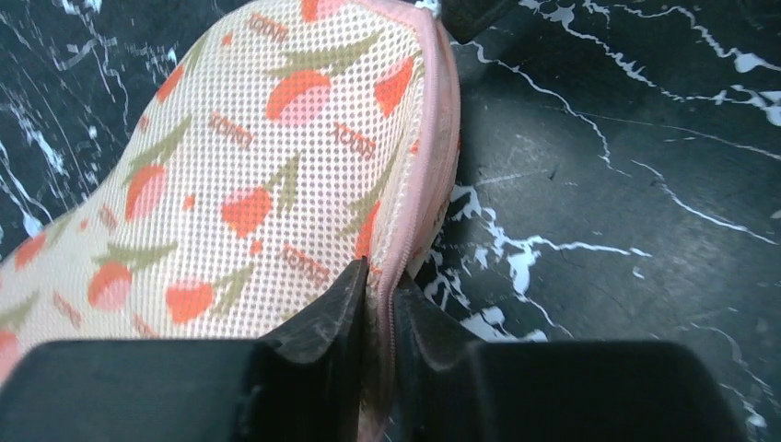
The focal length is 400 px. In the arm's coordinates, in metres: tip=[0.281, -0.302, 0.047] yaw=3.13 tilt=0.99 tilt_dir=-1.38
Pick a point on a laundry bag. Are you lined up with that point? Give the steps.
Laundry bag: pixel (230, 166)
Going straight down, the gripper lands at: (402, 272)
Gap right in the picture: about -0.064 m
Gap up in the picture: about 0.044 m
Picture right, in the arm's axes = (cos(yaw), sin(yaw)) = (cos(3.13), sin(3.13)) = (-1.000, 0.012)
Picture up, in the arm's axes = (-sin(yaw), cos(yaw)) = (-0.012, -1.000)
Move = gap right * picture right + gap up * picture up = -0.064 * (-1.000, 0.012) + 0.044 * (-0.012, -1.000) = (0.063, -0.045) m
New position = tip + move = (0.281, -0.302) + (0.063, -0.045) = (0.344, -0.347) m
Distance to move = sqrt(0.063^2 + (-0.045)^2) = 0.077 m
Lined up (within 0.02 m)? 0.077 >= 0.02, so no
